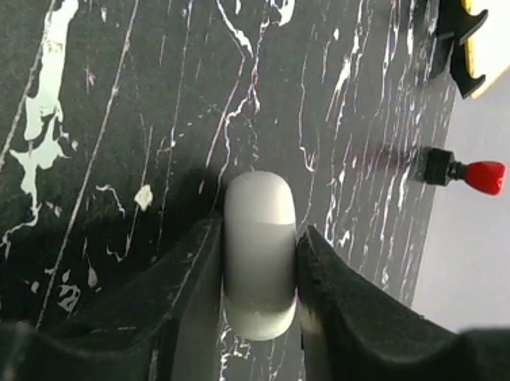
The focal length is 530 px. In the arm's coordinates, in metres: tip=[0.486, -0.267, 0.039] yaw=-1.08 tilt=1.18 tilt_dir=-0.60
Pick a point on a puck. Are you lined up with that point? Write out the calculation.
Puck: pixel (259, 289)
Going straight down, the gripper lands at: (196, 215)
Error right in the image ~ -0.015 m (measured in the arm's xy plane; from this camera angle, the point appears right of the landing spot)
Error up in the image ~ -0.007 m
Image right, in the arm's axes = (cos(yaw), sin(yaw)) = (cos(-1.08), sin(-1.08)) = (0.471, -0.882)
Image up, in the arm's axes = (-sin(yaw), cos(yaw)) = (0.882, 0.471)
Move = error right * image right + error up * image up = -0.015 * (0.471, -0.882) + (-0.007) * (0.882, 0.471) = (-0.013, 0.010) m
Target = tip + move = (0.486, -0.267) + (-0.013, 0.010) = (0.473, -0.257) m
Length of the move = sqrt((-0.013)**2 + 0.010**2) = 0.016 m
Lined up (within 0.02 m)? 0.016 < 0.02, so yes
